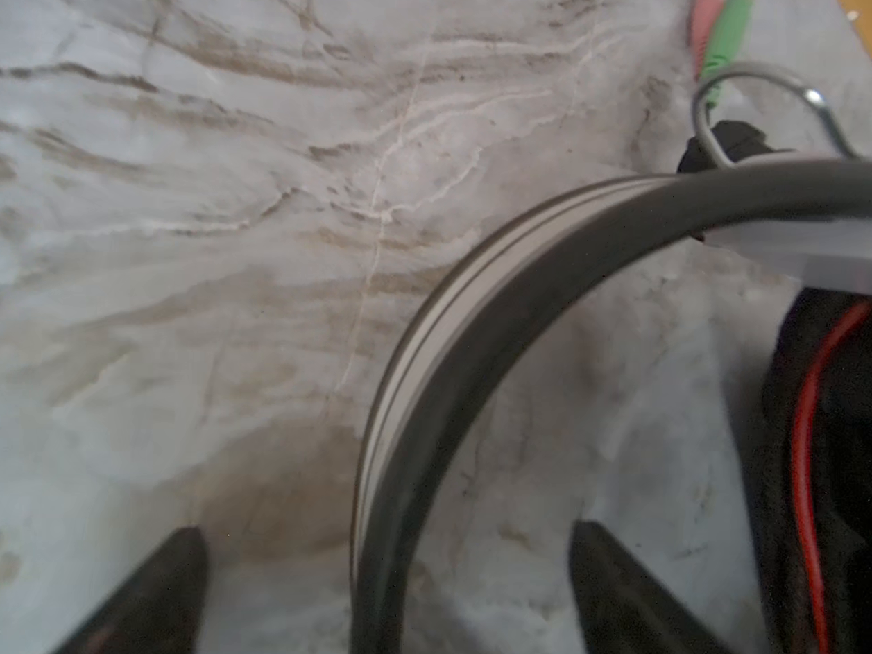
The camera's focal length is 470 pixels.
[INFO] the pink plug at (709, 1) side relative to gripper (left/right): right
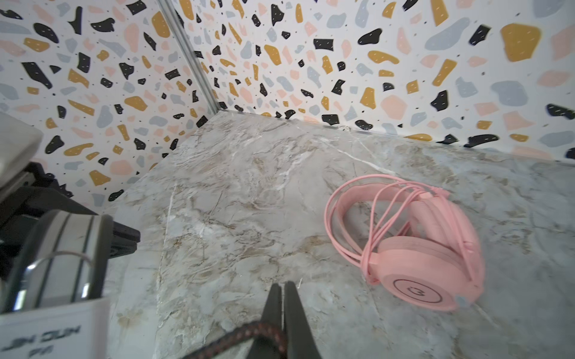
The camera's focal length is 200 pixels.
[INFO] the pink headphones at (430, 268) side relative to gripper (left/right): right
